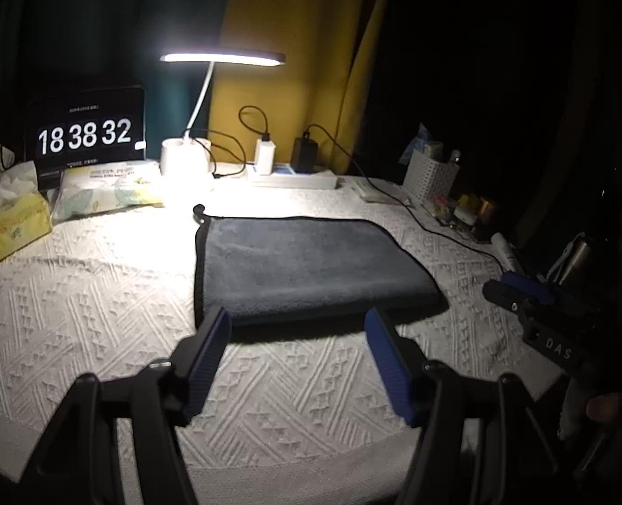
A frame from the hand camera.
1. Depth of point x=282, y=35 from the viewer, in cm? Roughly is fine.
Around 38cm
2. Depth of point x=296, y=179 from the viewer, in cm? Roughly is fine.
Around 53cm
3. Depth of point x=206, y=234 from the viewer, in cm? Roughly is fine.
Around 32cm
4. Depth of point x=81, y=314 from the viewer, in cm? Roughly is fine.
Around 19cm
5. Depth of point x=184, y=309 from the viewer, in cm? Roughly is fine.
Around 25cm
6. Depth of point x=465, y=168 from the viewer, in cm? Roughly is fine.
Around 74cm
